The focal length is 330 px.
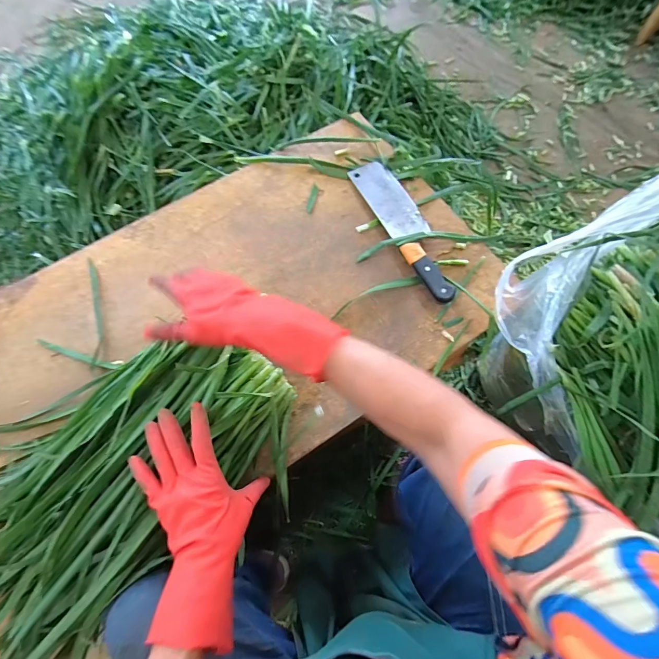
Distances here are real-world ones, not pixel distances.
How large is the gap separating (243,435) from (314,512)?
15.70 inches

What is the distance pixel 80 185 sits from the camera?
2.824 feet

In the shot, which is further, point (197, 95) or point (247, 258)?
point (197, 95)

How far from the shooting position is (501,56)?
48.13 inches

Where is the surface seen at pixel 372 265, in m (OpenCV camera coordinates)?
(0.065, -0.094, 0.518)

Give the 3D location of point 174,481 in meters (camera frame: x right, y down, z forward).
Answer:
(-0.156, 0.155, 0.325)

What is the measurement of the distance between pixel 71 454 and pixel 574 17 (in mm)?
1938

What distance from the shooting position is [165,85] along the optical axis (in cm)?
82.9

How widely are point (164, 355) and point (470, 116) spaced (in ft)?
3.853

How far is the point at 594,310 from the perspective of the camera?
0.410 meters

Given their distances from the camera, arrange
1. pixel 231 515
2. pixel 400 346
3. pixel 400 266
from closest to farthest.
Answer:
pixel 231 515 < pixel 400 346 < pixel 400 266

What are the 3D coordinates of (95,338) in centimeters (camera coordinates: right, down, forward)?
(-33.4, 1.7, 48.1)

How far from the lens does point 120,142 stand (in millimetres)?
834

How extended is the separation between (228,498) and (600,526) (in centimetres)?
30.1

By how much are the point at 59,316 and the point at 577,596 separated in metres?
0.638

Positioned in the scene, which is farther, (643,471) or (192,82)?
(192,82)

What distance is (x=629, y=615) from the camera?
130 mm

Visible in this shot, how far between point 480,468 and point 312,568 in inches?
18.82

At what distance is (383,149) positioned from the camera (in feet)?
1.942

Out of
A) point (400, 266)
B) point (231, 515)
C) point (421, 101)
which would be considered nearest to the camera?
point (231, 515)

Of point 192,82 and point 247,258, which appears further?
point 192,82

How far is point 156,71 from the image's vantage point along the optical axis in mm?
845

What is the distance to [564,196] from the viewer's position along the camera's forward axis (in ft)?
3.183
